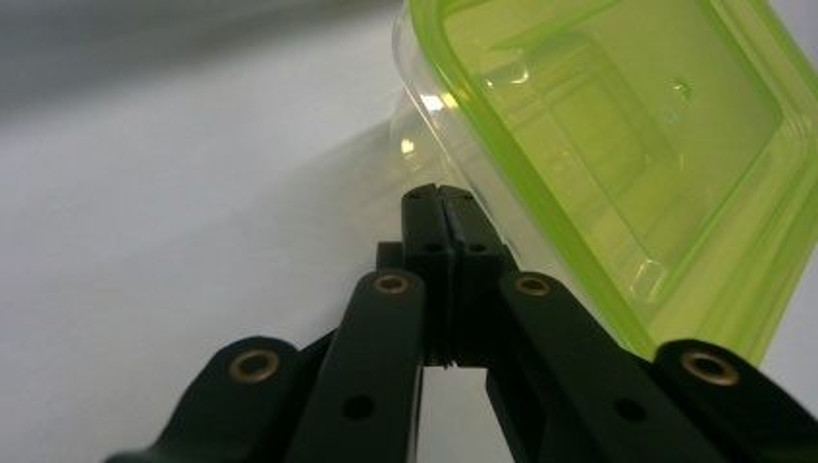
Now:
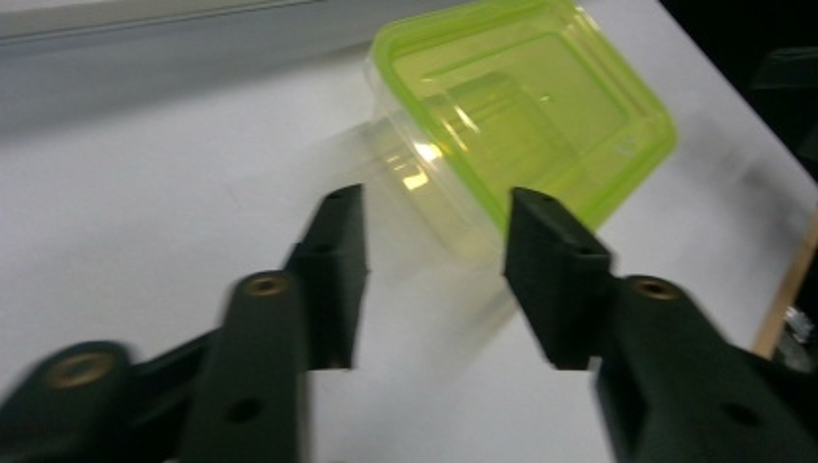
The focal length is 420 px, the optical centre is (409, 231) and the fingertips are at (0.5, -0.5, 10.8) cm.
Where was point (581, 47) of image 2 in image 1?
[721, 6]
